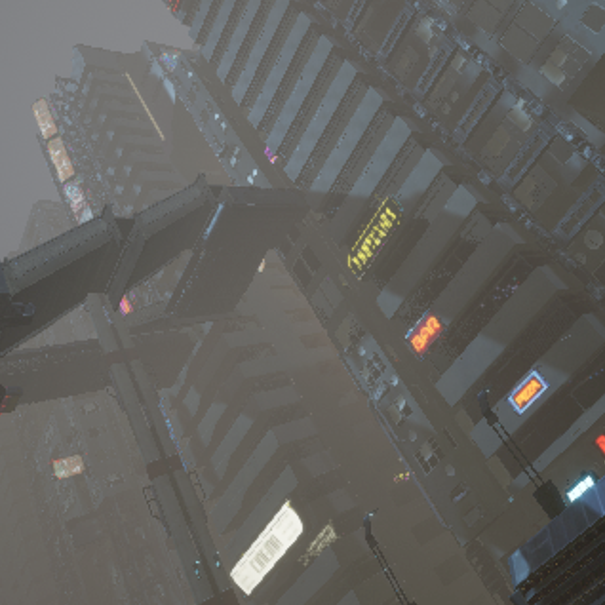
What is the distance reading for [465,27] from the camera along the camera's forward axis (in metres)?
32.3

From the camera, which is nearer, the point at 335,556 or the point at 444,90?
the point at 444,90

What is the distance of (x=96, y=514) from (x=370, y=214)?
51845 mm

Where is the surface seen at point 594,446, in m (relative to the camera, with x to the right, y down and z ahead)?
(14.13, 6.79, 29.26)

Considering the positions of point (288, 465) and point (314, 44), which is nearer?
point (314, 44)

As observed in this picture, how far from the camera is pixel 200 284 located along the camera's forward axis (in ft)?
142

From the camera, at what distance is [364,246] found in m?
35.9

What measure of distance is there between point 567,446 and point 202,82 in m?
40.7

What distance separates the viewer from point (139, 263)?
115ft

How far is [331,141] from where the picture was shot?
125ft

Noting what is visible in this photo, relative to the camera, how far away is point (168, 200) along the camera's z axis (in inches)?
1422

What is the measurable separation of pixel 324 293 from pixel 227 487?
74.3ft

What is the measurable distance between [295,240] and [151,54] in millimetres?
37650

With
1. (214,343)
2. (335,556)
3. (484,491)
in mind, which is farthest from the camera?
(214,343)

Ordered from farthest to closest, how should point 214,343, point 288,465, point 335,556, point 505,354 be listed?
point 214,343, point 288,465, point 335,556, point 505,354

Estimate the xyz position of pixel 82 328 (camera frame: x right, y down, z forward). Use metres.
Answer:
(-26.77, 2.31, 82.34)

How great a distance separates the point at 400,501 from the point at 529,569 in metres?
30.7

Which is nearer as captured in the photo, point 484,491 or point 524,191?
point 524,191

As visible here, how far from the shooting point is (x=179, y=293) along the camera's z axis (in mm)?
44269

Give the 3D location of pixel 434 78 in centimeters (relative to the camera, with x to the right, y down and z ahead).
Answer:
(743, -1262, 3211)

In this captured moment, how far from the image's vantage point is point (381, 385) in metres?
37.7

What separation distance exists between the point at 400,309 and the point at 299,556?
23429 mm

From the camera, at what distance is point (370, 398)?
129 ft
